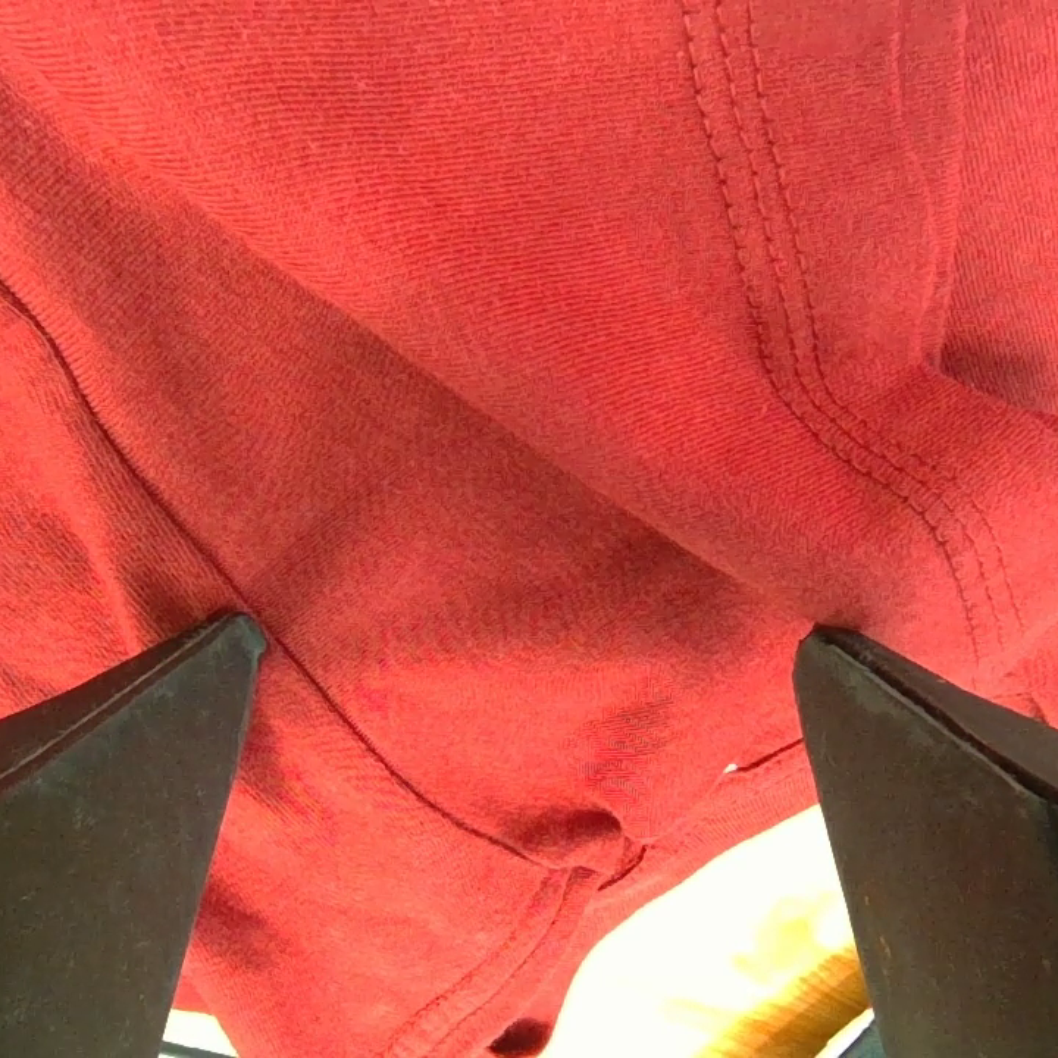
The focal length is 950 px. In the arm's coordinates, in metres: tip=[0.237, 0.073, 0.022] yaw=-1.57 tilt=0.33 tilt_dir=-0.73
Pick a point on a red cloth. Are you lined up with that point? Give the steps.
Red cloth: pixel (557, 343)
Spot straight below the gripper: (518, 635)
Gap right in the picture ~ 0.007 m
Gap up in the picture ~ 0.048 m
Picture right, in the arm's axes = (cos(yaw), sin(yaw)) = (cos(-1.57), sin(-1.57)) = (0.001, -1.000)
Picture up, in the arm's axes = (-sin(yaw), cos(yaw)) = (1.000, 0.001)
Move = gap right * picture right + gap up * picture up = 0.007 * (0.001, -1.000) + 0.048 * (1.000, 0.001) = (0.048, -0.007) m
Goal = tip + move = (0.237, 0.073) + (0.048, -0.007) = (0.285, 0.066) m
Length of the move = sqrt(0.048**2 + (-0.007)**2) = 0.049 m
Lined up (within 0.02 m)? 0.049 >= 0.02, so no
